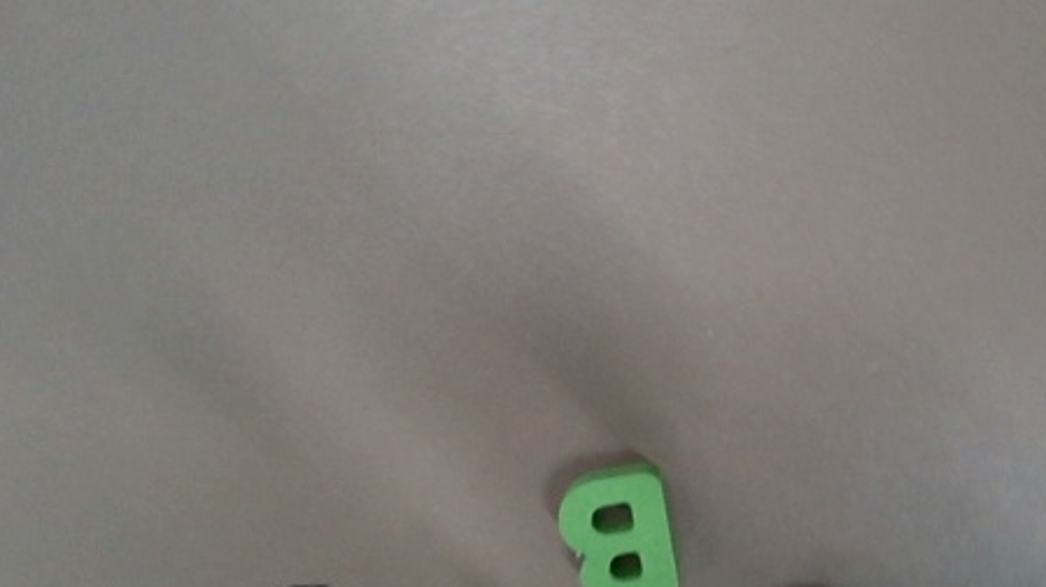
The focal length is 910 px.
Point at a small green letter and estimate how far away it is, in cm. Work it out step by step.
Position in the image: (611, 518)
Opposite edges: (570, 546), (668, 530)
Apparent span = √((668 − 570)² + (546 − 530)²) = 99 px
True span ≈ 2.3 cm
Depth = focal length × true span ÷ apparent span = 910 × 2.3 ÷ 99 = 21.1 cm
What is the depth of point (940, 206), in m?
0.21
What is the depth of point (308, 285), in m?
0.21
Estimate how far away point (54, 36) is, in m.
0.21
